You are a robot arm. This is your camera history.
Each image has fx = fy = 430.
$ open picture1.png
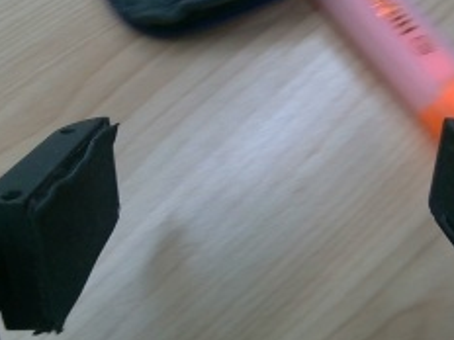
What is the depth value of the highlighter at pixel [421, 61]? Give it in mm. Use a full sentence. The camera sees the highlighter at pixel [421, 61] at a depth of 133 mm.
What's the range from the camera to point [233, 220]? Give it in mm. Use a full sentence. Point [233, 220] has a depth from the camera of 133 mm.
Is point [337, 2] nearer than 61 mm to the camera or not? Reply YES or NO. NO
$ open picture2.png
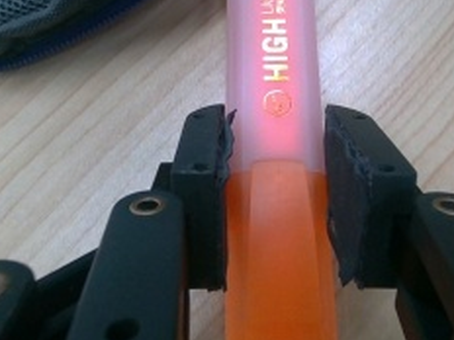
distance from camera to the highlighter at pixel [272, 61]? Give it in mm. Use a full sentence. The distance from the camera to the highlighter at pixel [272, 61] is 97 mm.
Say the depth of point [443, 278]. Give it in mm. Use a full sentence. The depth of point [443, 278] is 60 mm.
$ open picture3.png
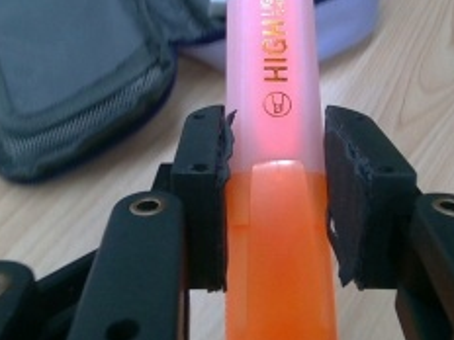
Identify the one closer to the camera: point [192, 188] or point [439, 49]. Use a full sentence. The nearer to the camera, of point [192, 188] and point [439, 49], is point [192, 188].
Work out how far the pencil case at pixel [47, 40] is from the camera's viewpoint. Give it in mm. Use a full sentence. Looking through the camera, the pencil case at pixel [47, 40] is about 220 mm away.
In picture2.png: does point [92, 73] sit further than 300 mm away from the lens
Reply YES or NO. NO
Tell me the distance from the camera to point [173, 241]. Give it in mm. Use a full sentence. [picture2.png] Along the camera's viewing axis, point [173, 241] is 66 mm out.
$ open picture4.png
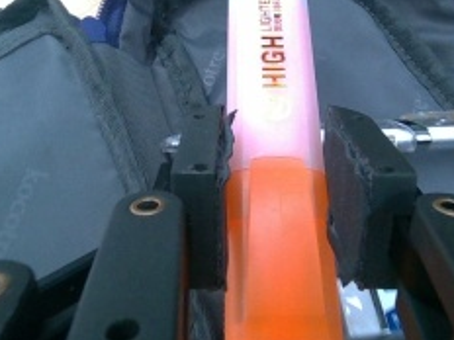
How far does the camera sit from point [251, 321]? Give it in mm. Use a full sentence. The camera is separated from point [251, 321] by 84 mm.
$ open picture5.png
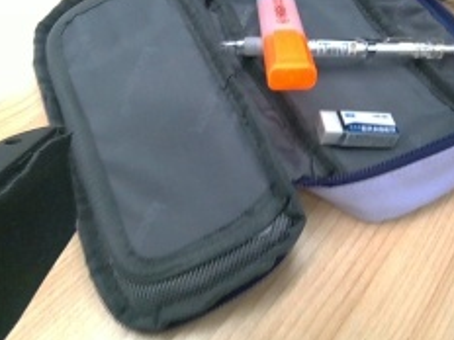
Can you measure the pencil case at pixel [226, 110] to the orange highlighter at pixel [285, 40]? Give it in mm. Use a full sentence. Going straight from the pencil case at pixel [226, 110] to the orange highlighter at pixel [285, 40] covers 49 mm.
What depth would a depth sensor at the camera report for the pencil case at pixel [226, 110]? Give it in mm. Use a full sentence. The pencil case at pixel [226, 110] appears at a camera distance of 220 mm.
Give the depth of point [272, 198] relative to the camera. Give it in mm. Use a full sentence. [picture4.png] The camera's distance to point [272, 198] comes out to 94 mm.
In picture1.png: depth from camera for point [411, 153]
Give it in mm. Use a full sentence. The scene depth at point [411, 153] is 136 mm.
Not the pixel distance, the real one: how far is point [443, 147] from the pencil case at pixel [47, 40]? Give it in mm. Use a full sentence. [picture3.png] The pencil case at pixel [47, 40] lies at a distance from point [443, 147] of about 208 mm.
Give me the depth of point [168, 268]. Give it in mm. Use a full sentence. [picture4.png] The range from the camera to point [168, 268] is 62 mm.
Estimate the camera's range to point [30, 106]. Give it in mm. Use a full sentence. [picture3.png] Measured from the camera, point [30, 106] is 204 mm away.
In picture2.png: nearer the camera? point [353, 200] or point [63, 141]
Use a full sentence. Of the two, point [353, 200] and point [63, 141], the one nearest the camera is point [353, 200].
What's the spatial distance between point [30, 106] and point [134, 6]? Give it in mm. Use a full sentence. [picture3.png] distance from point [30, 106] to point [134, 6] is roughly 70 mm
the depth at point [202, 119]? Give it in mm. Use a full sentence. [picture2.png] The camera is separated from point [202, 119] by 94 mm.
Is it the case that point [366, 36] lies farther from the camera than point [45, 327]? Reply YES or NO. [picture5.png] YES
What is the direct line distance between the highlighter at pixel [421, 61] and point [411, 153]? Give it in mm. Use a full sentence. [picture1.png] As the crow flies, the highlighter at pixel [421, 61] to point [411, 153] is 30 mm.
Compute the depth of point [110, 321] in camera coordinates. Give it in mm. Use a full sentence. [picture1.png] Point [110, 321] sits 125 mm from the camera.
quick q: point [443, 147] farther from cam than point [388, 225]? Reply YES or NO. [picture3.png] YES
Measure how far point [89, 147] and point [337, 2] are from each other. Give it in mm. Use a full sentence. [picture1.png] Going straight from point [89, 147] to point [337, 2] covers 104 mm.
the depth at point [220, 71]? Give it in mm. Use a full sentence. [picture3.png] The image puts point [220, 71] at a depth of 233 mm.
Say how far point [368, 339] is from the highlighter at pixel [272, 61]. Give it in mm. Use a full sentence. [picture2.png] A string stretched from point [368, 339] to the highlighter at pixel [272, 61] would measure 69 mm.
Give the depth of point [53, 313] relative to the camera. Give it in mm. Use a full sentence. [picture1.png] The scene depth at point [53, 313] is 77 mm.
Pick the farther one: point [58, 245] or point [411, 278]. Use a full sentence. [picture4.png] Of the two, point [58, 245] and point [411, 278], the farther is point [58, 245].
